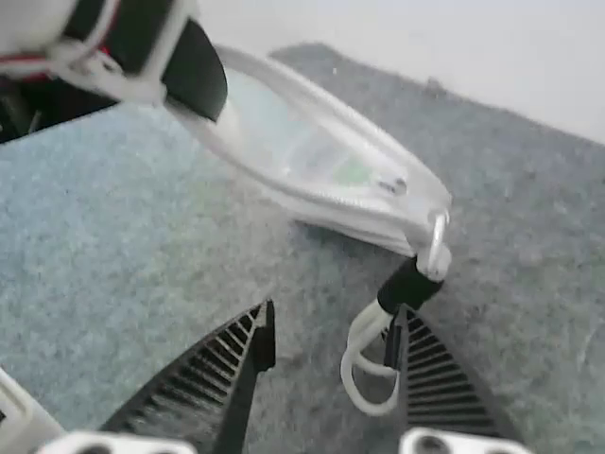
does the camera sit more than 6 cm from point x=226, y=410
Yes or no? Yes.
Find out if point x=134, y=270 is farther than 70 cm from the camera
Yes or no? No.
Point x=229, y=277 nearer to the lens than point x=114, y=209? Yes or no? Yes.
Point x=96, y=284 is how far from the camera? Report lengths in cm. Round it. Around 32 cm.
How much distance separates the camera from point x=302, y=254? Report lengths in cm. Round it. Around 33 cm.
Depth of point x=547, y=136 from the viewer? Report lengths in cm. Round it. Around 42 cm.
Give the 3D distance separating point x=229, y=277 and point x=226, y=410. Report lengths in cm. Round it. Around 23 cm.
